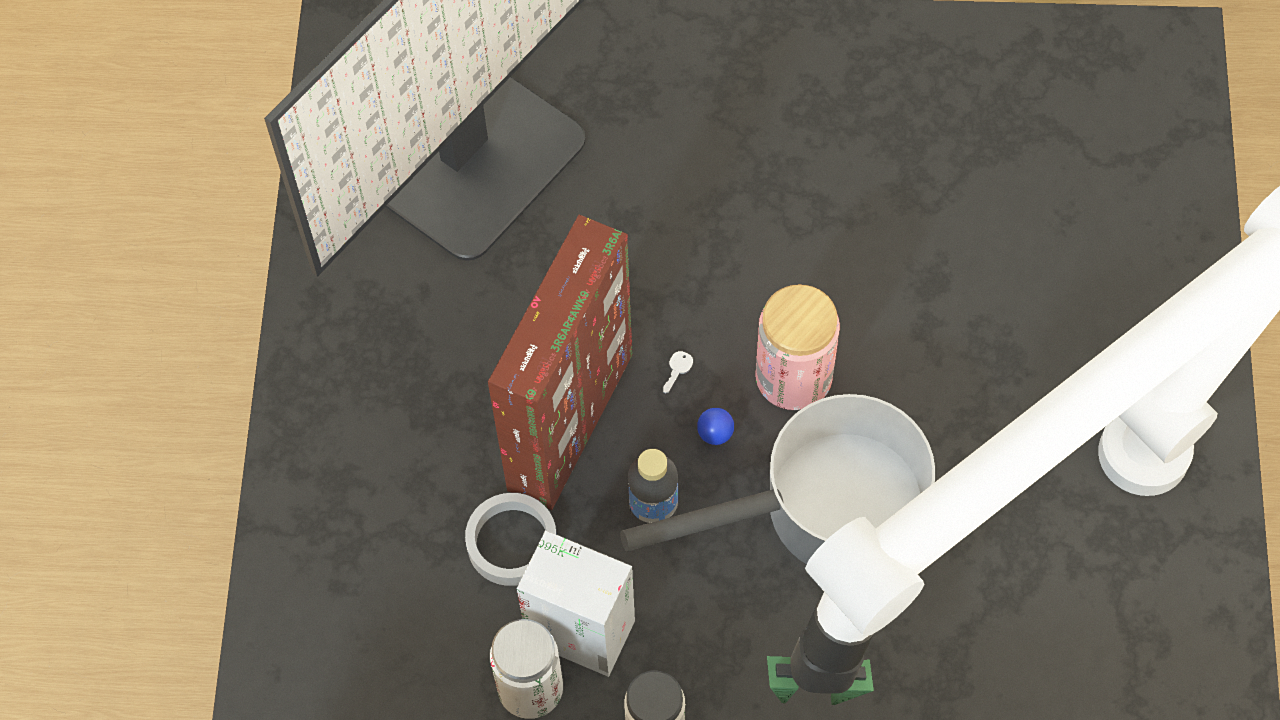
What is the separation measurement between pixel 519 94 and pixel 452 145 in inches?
5.42

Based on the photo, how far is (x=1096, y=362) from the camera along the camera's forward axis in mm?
2111

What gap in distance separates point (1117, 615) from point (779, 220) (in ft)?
1.913

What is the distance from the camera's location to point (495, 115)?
2650mm

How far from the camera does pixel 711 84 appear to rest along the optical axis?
2675 millimetres

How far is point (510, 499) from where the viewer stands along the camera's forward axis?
7.962 ft

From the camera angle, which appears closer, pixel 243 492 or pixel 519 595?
pixel 519 595

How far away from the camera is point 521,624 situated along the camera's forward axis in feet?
7.397

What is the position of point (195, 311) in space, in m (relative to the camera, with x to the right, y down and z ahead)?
(-0.651, -0.071, 3.349)

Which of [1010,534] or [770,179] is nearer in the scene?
[1010,534]

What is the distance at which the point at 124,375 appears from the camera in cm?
330.6

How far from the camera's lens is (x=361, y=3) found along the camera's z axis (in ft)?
8.963

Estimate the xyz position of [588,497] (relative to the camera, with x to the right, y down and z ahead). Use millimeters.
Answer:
(-55, 147, 2452)

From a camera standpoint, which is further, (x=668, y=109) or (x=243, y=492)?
(x=668, y=109)

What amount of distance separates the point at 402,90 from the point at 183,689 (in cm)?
110.3

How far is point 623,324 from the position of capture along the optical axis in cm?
242.0

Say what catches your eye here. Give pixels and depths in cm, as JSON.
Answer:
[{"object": "ball", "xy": [715, 426], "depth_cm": 244.4}, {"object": "box", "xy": [563, 361], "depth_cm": 223.0}]

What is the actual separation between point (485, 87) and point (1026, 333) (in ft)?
2.154
